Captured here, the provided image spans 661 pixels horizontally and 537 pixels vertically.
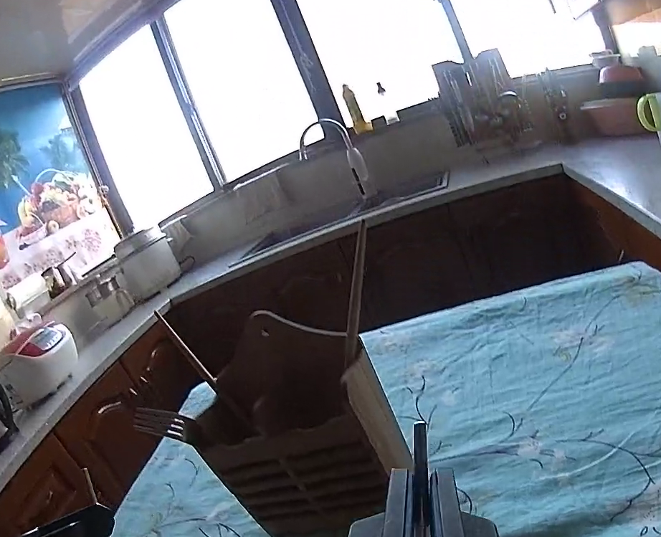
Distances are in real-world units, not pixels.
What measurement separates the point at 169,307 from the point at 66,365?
1.520 ft

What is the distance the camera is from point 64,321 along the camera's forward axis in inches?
66.25

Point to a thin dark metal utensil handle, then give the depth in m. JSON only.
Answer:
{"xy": [420, 449], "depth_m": 0.121}

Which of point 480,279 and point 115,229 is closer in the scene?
point 480,279

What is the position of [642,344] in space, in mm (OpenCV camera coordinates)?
(316, 65, 365)

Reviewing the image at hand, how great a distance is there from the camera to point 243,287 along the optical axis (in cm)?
150.1

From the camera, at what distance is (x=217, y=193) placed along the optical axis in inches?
85.38

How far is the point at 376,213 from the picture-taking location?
132.1 cm

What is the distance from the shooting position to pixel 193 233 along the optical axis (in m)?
2.120

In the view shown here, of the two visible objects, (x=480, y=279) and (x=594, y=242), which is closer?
(x=594, y=242)

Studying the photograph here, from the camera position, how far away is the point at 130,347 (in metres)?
1.365

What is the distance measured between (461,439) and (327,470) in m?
0.141

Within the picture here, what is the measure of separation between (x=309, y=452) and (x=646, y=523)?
0.245 meters

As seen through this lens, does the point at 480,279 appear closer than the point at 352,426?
No

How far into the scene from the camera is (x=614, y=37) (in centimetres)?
144.4

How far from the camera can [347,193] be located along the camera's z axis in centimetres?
183.2

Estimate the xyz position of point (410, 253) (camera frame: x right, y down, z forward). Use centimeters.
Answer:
(23.8, -4.7, 131.9)

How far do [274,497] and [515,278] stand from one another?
111.7 cm
